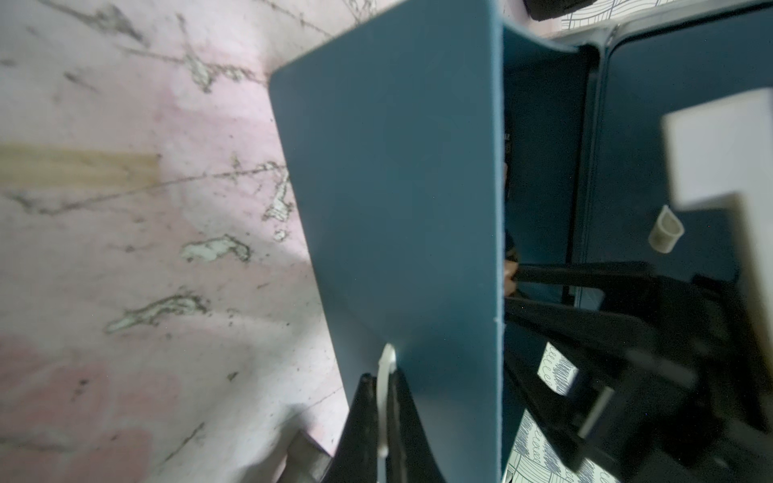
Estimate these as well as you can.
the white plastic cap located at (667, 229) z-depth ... 15.3 cm
